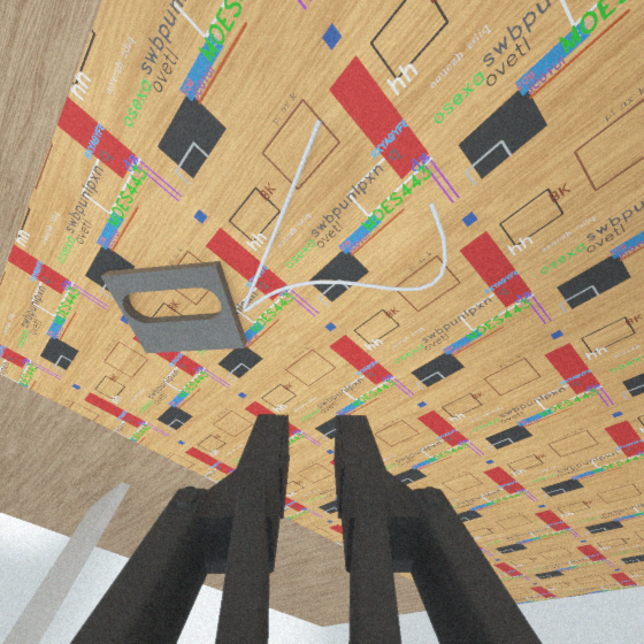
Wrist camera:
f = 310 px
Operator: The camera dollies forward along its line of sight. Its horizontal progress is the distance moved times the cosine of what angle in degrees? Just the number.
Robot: 55
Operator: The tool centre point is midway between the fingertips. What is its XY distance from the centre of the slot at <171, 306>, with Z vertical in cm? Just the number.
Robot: 17.5
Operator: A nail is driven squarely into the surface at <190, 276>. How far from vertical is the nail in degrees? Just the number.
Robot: 0
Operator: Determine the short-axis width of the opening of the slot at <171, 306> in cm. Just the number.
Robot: 3.6
